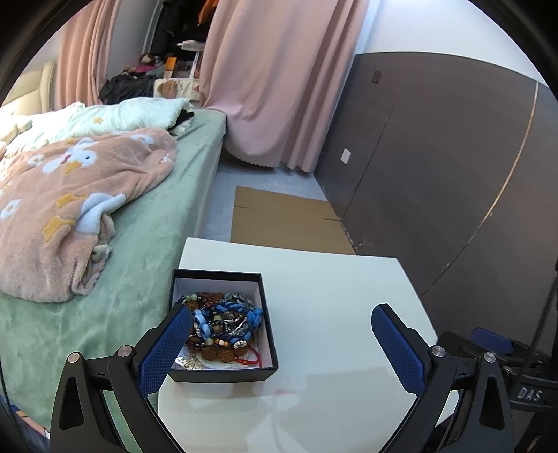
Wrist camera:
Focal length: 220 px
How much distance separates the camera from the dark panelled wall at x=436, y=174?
roughly 24.8 inches
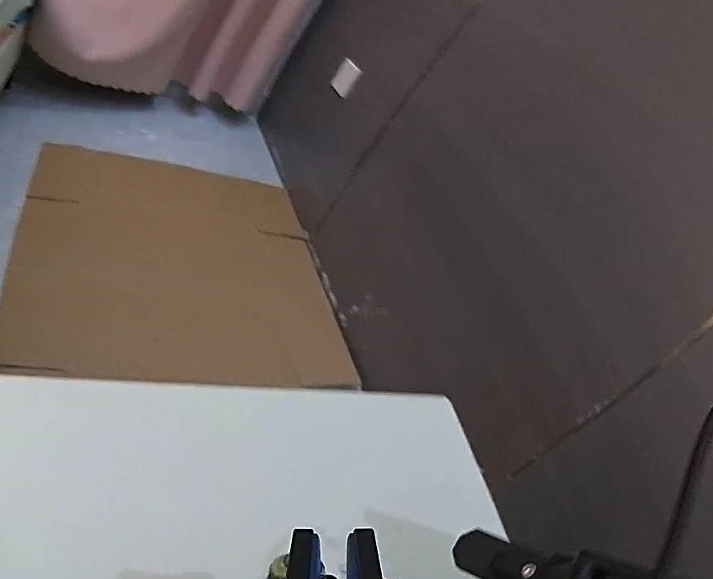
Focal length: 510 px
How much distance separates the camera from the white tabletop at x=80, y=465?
roughly 7.2 inches
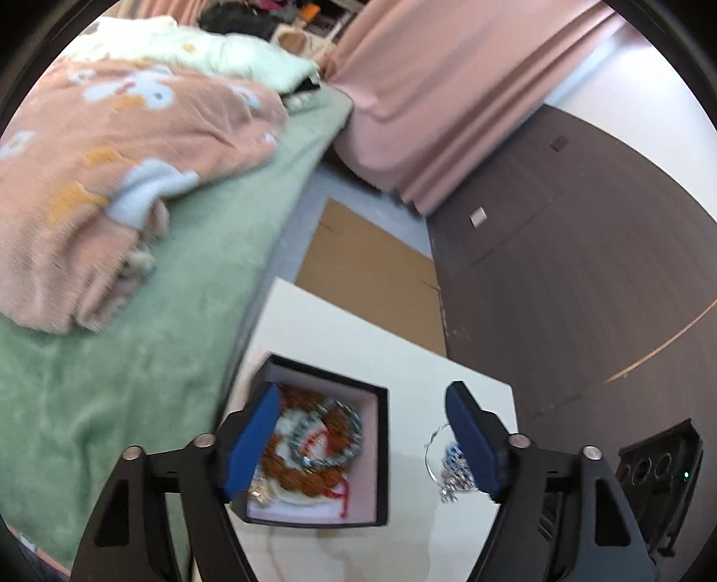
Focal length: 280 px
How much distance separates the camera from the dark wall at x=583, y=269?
roughly 26.0 inches
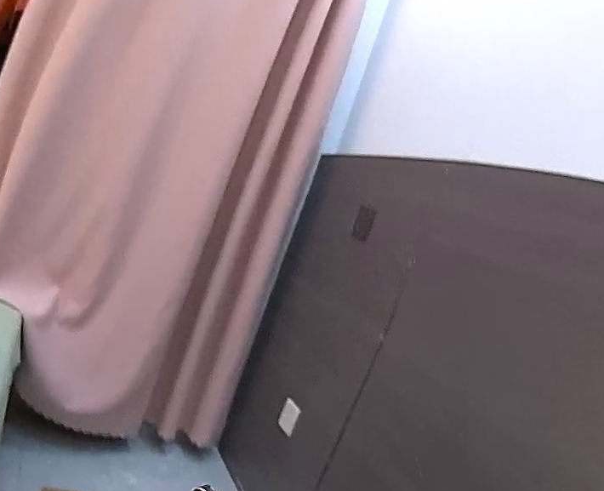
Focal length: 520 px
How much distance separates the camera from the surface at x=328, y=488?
roughly 46.6 inches
